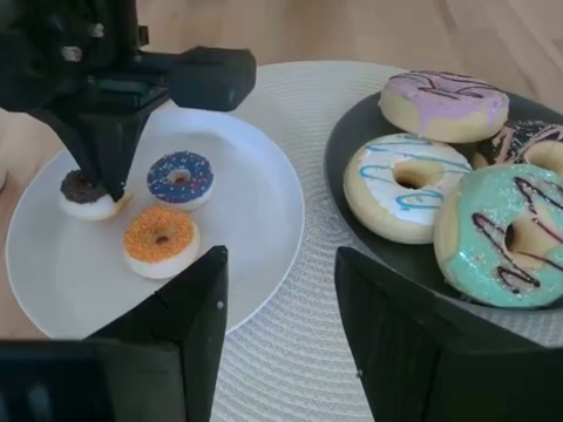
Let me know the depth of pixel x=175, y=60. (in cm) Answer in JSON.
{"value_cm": 18.7}
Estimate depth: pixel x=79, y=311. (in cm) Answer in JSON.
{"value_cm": 20.8}
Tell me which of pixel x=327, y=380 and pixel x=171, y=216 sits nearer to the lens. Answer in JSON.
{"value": "pixel x=327, y=380"}
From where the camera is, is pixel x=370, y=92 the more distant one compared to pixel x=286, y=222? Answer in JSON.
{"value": true}
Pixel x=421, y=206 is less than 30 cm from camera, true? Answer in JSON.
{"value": true}
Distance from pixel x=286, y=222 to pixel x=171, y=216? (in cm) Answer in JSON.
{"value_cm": 7.3}
